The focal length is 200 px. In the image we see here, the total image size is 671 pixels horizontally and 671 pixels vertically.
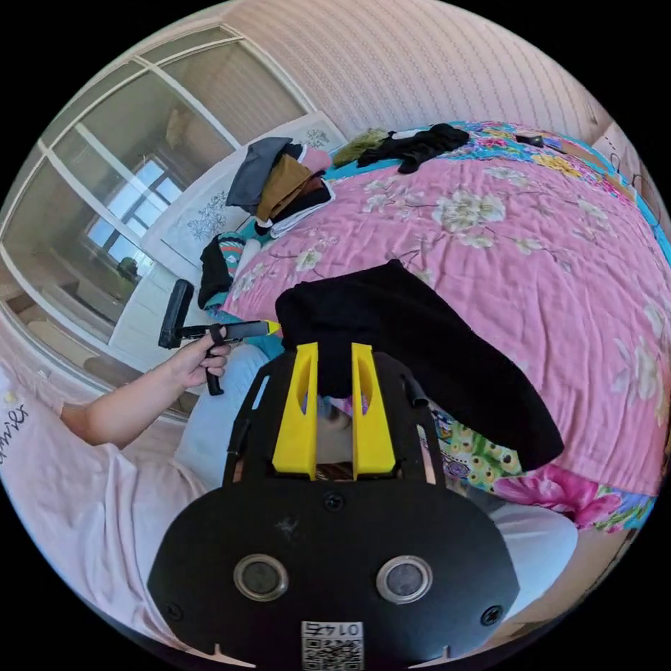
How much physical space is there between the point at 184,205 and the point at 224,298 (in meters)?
0.861

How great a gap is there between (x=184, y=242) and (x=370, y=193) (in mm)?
1152

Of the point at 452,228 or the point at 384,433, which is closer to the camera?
the point at 384,433

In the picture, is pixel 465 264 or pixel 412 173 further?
pixel 412 173

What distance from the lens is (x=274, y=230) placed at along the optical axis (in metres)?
0.784

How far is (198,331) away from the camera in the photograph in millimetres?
297

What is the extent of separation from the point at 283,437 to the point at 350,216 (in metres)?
0.683

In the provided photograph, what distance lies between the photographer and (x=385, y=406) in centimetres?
7.7

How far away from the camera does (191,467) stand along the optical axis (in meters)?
0.239

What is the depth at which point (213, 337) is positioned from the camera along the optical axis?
0.956 feet

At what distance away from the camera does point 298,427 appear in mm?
69

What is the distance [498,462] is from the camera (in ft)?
0.587

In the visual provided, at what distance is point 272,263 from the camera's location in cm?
67.4

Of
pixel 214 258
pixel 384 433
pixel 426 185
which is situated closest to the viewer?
pixel 384 433

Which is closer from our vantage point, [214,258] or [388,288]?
[388,288]

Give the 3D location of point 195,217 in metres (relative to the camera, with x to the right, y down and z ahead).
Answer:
(-0.900, -0.776, 0.987)

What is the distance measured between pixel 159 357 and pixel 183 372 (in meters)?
1.347

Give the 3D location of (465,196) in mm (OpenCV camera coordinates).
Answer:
(346, -376, 396)

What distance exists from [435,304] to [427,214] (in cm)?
32.3

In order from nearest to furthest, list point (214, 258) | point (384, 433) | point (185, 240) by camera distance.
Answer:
point (384, 433), point (214, 258), point (185, 240)

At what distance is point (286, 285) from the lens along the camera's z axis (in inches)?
21.90

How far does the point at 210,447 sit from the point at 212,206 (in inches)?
56.13

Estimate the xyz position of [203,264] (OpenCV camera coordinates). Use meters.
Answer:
(-0.671, -0.369, 0.862)
